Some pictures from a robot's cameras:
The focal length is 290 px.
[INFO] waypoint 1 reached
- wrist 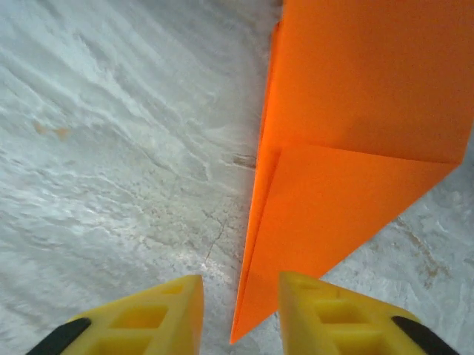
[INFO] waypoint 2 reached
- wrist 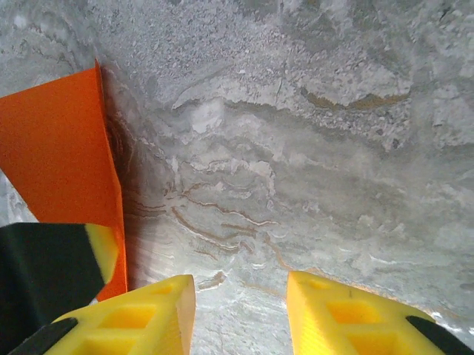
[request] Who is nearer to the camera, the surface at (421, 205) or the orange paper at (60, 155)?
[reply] surface at (421, 205)
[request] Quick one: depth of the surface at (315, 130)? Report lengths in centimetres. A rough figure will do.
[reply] 12
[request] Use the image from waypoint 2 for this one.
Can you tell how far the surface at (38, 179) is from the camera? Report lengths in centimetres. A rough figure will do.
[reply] 20
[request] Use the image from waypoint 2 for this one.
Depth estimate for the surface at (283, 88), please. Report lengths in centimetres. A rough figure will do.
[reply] 13
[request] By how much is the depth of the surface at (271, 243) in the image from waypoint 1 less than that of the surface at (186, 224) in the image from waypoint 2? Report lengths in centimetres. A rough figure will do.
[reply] 5
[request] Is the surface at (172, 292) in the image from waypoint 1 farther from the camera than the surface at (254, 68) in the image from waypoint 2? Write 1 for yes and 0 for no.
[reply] 0
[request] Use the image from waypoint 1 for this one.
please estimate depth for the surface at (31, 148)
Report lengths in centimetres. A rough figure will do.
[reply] 11
